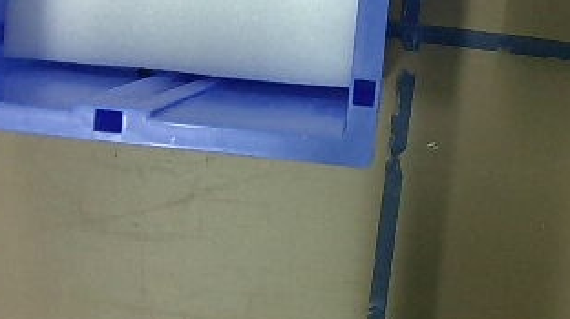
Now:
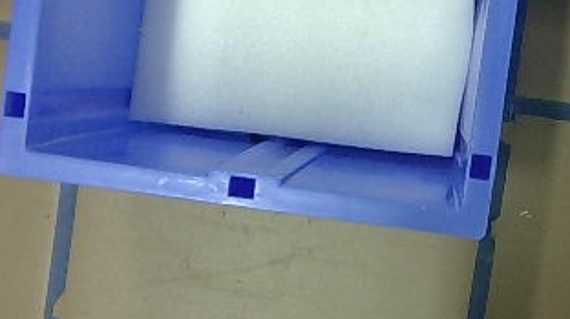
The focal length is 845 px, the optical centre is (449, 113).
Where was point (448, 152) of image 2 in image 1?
[345, 82]
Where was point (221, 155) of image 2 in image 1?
[99, 91]
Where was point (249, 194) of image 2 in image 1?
[116, 127]
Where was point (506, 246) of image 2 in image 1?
[414, 180]
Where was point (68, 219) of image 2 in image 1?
out of view
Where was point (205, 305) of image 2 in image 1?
[101, 250]
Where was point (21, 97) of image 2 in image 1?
out of view
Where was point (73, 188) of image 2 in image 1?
out of view
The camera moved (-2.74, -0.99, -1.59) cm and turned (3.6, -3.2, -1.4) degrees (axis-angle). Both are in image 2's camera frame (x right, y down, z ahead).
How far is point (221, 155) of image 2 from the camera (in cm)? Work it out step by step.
Match in image 1: (99, 91)
Lens distortion: small
Without the rotation = (99, 91) rotated by (-3.6, 3.2, 1.4) degrees = (153, 136)
Shift in x = 153 - 221 = -68 px
Pixels from centre = 153 - 449 = -296 px
Depth = (focal length · move right - pixels from centre · move ahead) / shift = (845 · (-2.74) - (-296) · (-1.59)) / (-68) = (-2315.3 - 470.64) / (-68) = -2785.94 / (-68) = 41.0 cm
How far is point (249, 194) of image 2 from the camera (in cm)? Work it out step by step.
Match in image 1: (116, 127)
Lens distortion: small
Without the rotation = (116, 127) rotated by (-3.6, 3.2, 1.4) degrees = (168, 172)
Shift in x = 168 - 249 = -81 px
Pixels from centre = 168 - 449 = -281 px
Depth = (focal length · move right - pixels from centre · move ahead) / shift = (845 · (-2.74) - (-281) · (-1.59)) / (-81) = (-2315.3 - 446.79) / (-81) = -2762.09 / (-81) = 34.1 cm
